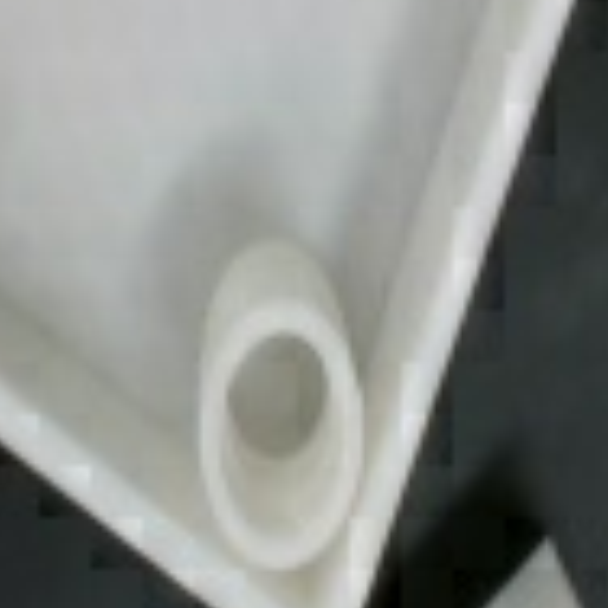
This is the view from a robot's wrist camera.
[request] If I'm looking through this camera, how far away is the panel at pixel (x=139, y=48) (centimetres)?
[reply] about 21.5 cm
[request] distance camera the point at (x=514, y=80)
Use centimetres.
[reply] about 19.5 cm
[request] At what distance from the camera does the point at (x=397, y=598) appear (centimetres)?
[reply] about 24.6 cm
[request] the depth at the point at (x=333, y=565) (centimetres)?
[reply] about 21.3 cm
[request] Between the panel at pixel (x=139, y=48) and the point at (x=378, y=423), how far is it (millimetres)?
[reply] about 67 mm
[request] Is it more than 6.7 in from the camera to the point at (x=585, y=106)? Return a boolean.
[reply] true
